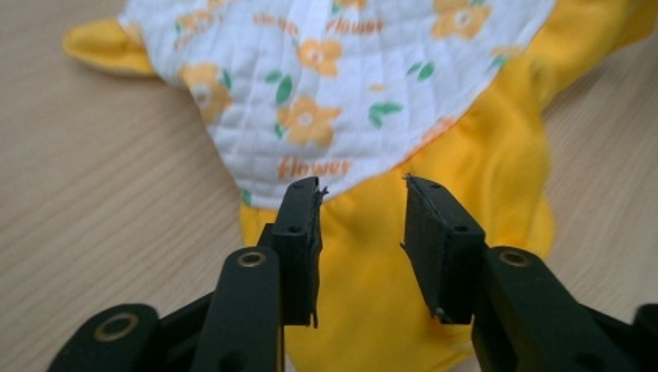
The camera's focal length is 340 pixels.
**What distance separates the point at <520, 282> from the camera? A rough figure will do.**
6 cm

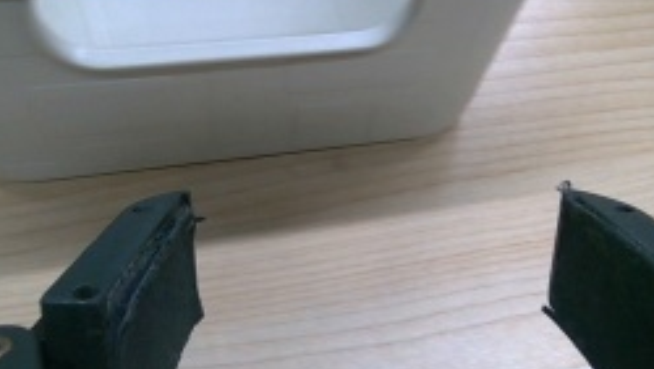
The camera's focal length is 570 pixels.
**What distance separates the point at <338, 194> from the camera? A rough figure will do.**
18 cm

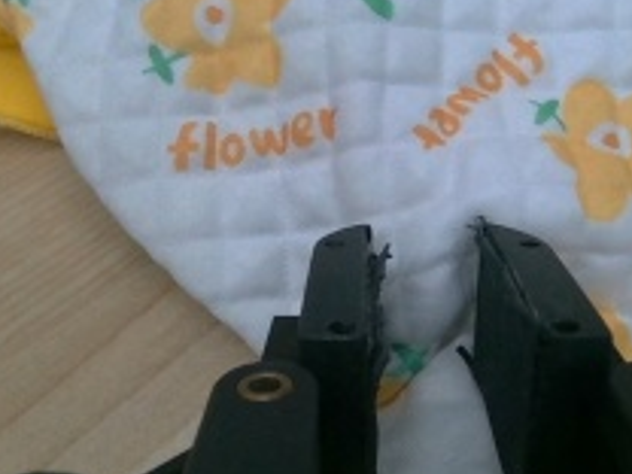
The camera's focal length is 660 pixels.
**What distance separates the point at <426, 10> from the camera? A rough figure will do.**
12 cm

